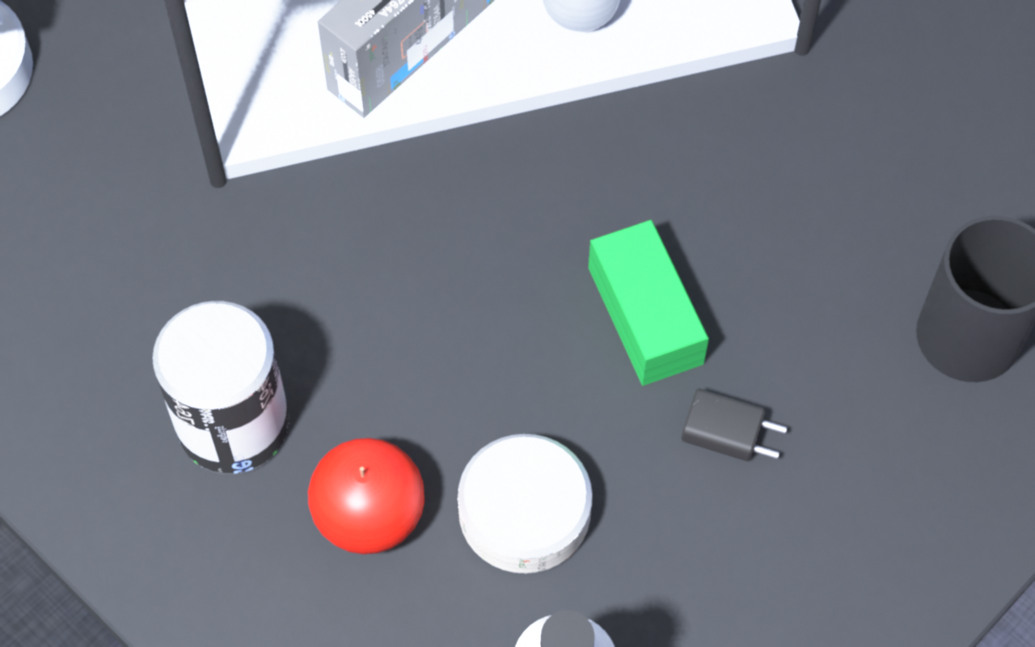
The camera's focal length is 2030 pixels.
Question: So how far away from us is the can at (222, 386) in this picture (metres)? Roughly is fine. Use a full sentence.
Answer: The can at (222, 386) lies at roughly 1.2m from the camera.

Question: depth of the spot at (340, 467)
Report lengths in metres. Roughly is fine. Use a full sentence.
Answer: In camera coordinates, the spot at (340, 467) has a depth of 1.3m.

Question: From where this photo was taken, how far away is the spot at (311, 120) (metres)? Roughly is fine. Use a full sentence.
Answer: The spot at (311, 120) sits 1.4m from the camera.

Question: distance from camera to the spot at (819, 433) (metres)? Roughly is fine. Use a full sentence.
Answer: The camera is separated from the spot at (819, 433) by 1.3m.

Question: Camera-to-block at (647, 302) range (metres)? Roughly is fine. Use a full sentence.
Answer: Looking through the camera, the block at (647, 302) is about 1.3m away.

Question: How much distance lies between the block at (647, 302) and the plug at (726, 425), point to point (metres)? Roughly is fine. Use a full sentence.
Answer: The distance from the block at (647, 302) to the plug at (726, 425) is 0.1m.

